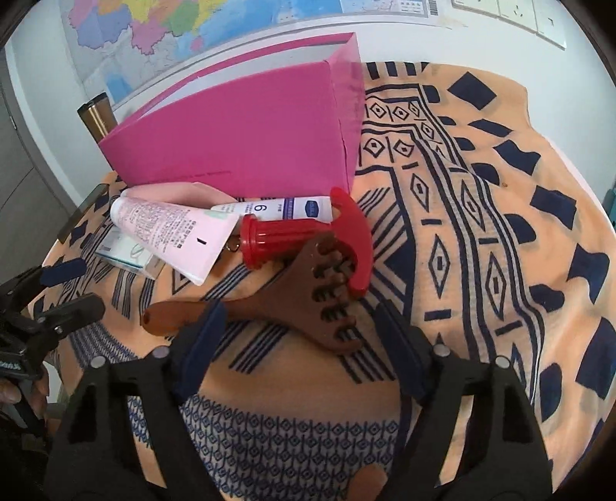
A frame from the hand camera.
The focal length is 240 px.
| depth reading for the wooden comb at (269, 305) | 12.4cm. |
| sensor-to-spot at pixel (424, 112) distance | 25.8cm. |
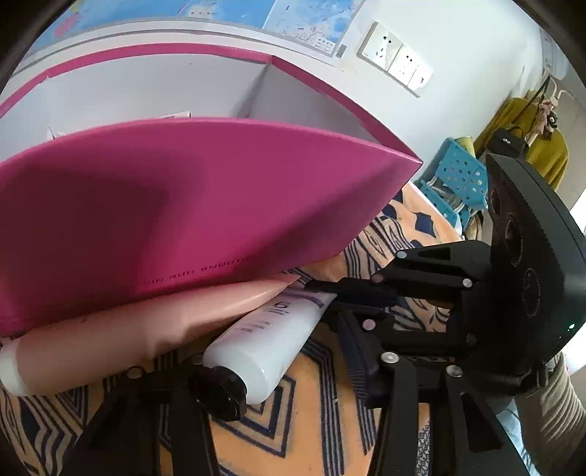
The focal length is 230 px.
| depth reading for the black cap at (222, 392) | 6.2cm. |
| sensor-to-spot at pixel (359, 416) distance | 11.4cm. |
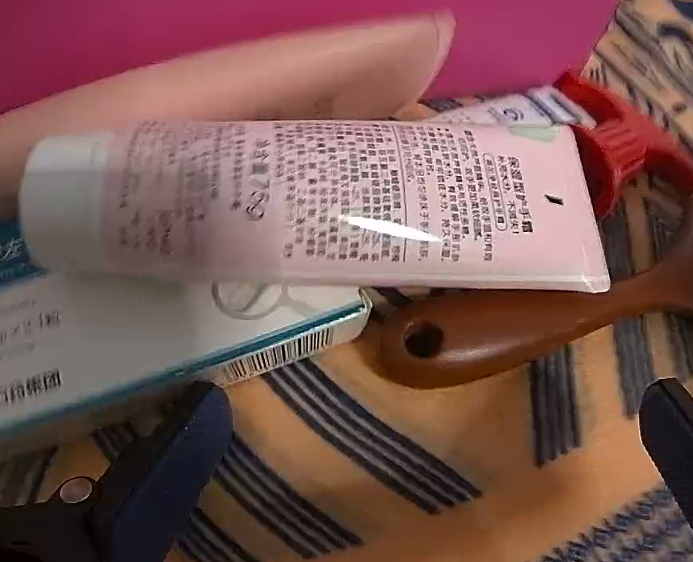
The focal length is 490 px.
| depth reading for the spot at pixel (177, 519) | 8.5cm. |
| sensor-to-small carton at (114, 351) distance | 10.9cm. |
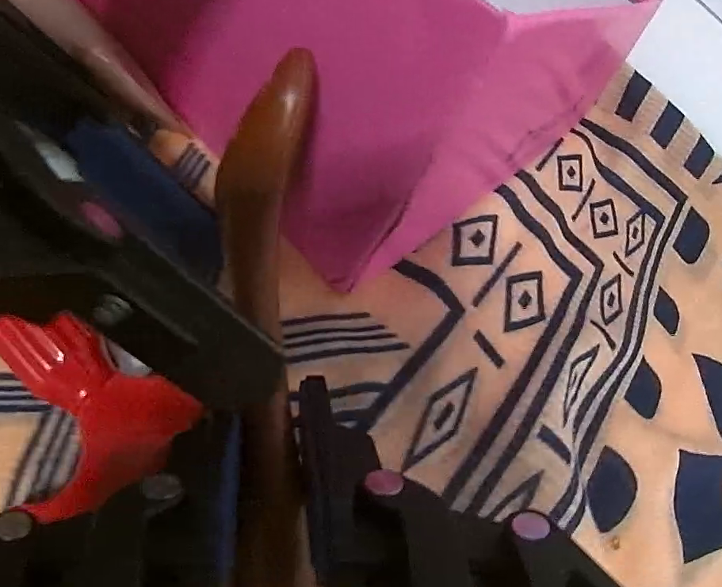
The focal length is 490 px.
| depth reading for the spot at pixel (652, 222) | 26.6cm. |
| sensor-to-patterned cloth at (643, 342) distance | 21.6cm. |
